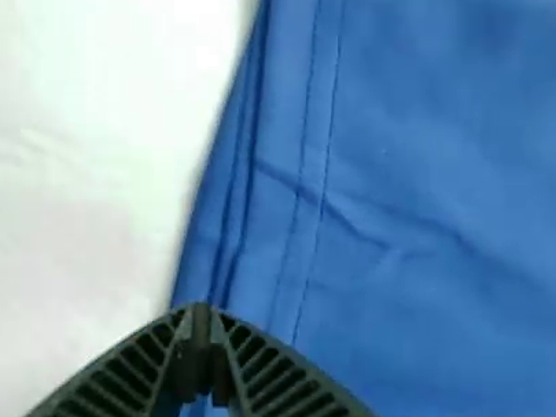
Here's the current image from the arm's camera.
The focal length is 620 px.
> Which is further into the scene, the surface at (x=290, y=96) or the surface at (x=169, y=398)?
The surface at (x=290, y=96)
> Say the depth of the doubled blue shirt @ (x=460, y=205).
7.2 in
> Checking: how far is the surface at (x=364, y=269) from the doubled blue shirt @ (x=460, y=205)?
1.3 in
